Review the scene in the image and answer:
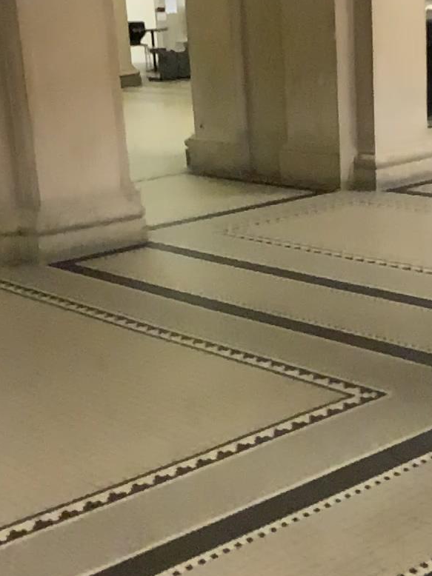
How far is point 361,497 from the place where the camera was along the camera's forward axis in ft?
10.6

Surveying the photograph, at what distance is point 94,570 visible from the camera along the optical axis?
115 inches

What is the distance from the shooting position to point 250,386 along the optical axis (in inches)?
163

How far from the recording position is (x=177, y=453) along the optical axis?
361cm
